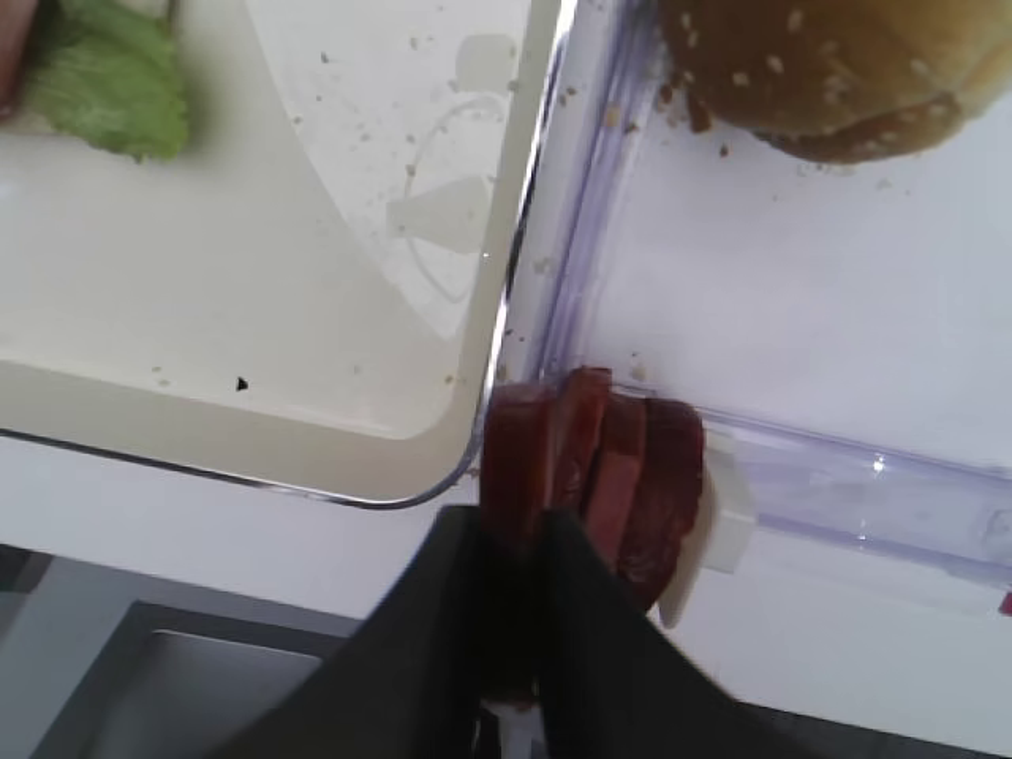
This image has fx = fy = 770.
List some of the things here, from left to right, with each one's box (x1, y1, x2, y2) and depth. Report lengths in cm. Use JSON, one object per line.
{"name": "green lettuce leaf", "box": [24, 0, 190, 160], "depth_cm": 19.2}
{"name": "clear plastic tray", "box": [539, 0, 1012, 583], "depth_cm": 22.3}

